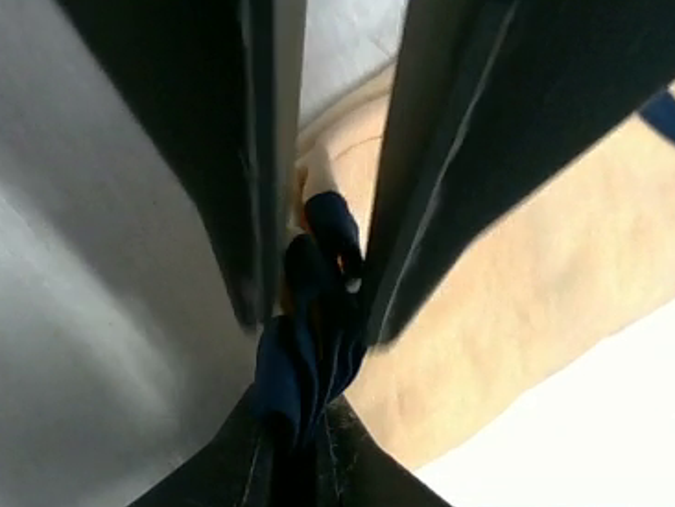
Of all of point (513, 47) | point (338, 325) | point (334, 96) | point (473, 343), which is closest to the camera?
point (513, 47)

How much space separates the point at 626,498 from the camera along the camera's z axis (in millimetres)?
226

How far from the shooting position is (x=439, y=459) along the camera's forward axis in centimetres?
18.2

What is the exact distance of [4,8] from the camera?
0.12 metres

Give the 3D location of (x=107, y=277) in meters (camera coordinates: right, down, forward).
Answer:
(-0.042, 0.004, 0.132)

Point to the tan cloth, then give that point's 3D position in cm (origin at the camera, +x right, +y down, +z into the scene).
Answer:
(596, 227), at (6.6, -0.6, 19.1)

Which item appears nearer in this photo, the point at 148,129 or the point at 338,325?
the point at 148,129

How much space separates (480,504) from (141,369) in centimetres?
10.3

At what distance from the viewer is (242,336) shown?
5.84 inches

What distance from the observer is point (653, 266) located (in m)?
0.20

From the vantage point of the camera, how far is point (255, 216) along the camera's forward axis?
0.08m

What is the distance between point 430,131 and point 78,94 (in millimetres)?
79

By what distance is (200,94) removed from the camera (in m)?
0.07

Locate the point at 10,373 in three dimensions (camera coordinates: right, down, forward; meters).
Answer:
(-0.058, 0.021, 0.125)

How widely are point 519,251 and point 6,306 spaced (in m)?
0.12

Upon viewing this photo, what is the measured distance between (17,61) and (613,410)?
0.603 ft

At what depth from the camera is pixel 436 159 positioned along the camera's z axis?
0.232 ft

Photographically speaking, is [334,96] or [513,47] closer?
[513,47]
